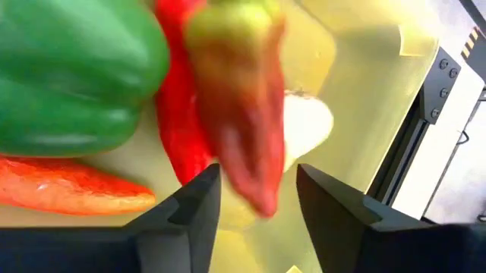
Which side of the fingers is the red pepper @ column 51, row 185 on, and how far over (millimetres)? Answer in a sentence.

The horizontal offset in the image from the tool tip to the red pepper @ column 51, row 185 is 98 millimetres to the left.

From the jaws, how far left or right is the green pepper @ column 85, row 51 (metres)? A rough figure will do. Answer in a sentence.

The left/right displacement of the green pepper @ column 85, row 51 relative to the tool tip is 0.06 metres to the left.

